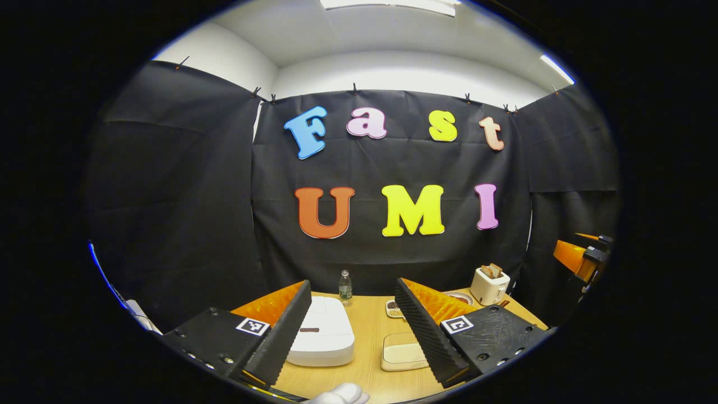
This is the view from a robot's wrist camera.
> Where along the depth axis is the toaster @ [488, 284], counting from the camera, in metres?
0.506
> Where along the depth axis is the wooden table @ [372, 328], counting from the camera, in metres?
0.483
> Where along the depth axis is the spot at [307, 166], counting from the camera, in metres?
0.773
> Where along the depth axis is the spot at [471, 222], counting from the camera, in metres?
0.741
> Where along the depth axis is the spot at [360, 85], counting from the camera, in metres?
0.807
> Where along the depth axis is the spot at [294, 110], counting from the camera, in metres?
0.767
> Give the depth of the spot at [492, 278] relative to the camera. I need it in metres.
0.541
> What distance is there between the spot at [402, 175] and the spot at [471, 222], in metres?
0.429
